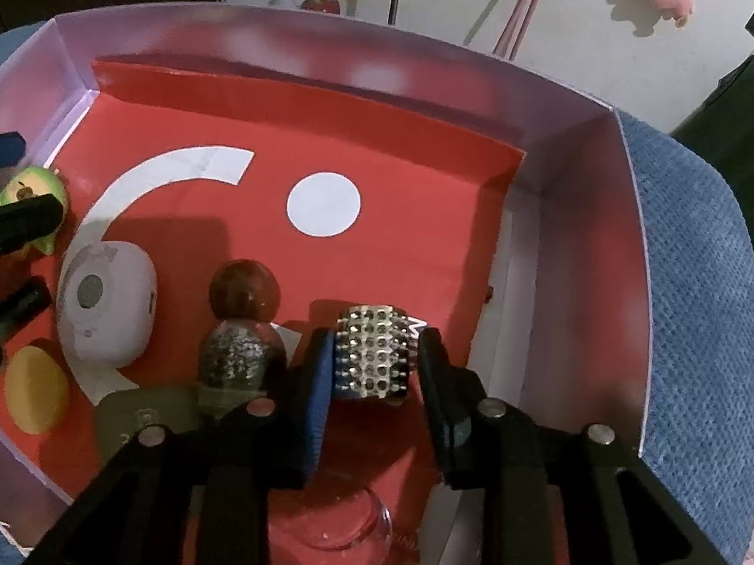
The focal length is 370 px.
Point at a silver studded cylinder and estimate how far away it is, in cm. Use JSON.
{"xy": [373, 351], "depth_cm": 10.7}
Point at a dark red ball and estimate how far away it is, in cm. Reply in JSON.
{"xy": [244, 291], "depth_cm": 11.8}
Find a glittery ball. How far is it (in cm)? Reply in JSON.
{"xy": [241, 358], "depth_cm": 10.4}
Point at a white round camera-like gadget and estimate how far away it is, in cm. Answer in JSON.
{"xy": [106, 303], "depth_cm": 10.7}
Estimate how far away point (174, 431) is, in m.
0.097
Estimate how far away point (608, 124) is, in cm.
11.6
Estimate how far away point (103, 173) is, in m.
0.158
